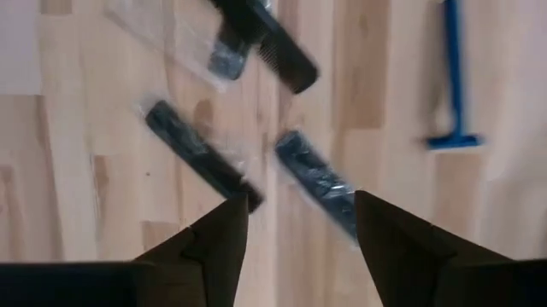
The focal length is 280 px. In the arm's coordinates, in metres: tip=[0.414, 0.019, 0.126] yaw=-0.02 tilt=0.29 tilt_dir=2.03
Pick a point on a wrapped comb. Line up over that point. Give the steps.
Wrapped comb: pixel (320, 184)
Spot straight below the gripper: (311, 159)
Error right in the picture ≈ 0.008 m
Error up in the picture ≈ -0.021 m
Picture right, in the arm's axes = (cos(yaw), sin(yaw)) = (cos(-0.02), sin(-0.02)) = (1.000, -0.020)
Picture up, in the arm's axes = (-sin(yaw), cos(yaw)) = (0.020, 1.000)
Move = error right × picture right + error up × picture up = 0.008 × (1.000, -0.020) + (-0.021) × (0.020, 1.000) = (0.008, -0.021) m
Goal = tip + move = (0.414, 0.019) + (0.008, -0.021) = (0.422, -0.002) m
Length of the move = √(0.008² + (-0.021)²) = 0.022 m
Lined up before the move (within 0.02 m)? 0.022 ≥ 0.02, so no
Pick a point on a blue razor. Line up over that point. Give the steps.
Blue razor: pixel (452, 77)
Spot straight below the gripper: (311, 159)
Error right in the picture ≈ 0.106 m
Error up in the picture ≈ 0.066 m
Picture right, in the arm's axes = (cos(yaw), sin(yaw)) = (cos(-0.02), sin(-0.02)) = (1.000, -0.020)
Picture up, in the arm's axes = (-sin(yaw), cos(yaw)) = (0.020, 1.000)
Move = error right × picture right + error up × picture up = 0.106 × (1.000, -0.020) + 0.066 × (0.020, 1.000) = (0.107, 0.064) m
Goal = tip + move = (0.414, 0.019) + (0.107, 0.064) = (0.521, 0.083) m
Length of the move = √(0.107² + 0.064²) = 0.125 m
Lined up before the move (within 0.02 m)? 0.125 ≥ 0.02, so no
